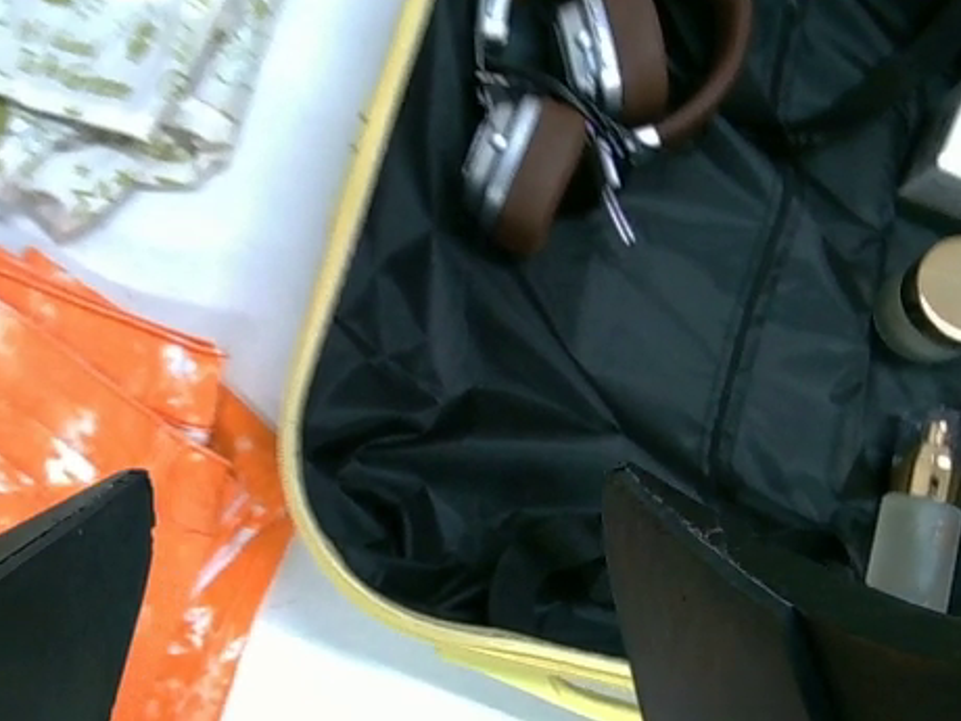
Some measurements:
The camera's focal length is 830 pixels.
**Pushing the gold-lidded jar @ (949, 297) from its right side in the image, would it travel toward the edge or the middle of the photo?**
the middle

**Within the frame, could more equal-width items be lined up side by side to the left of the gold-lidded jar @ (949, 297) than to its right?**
yes

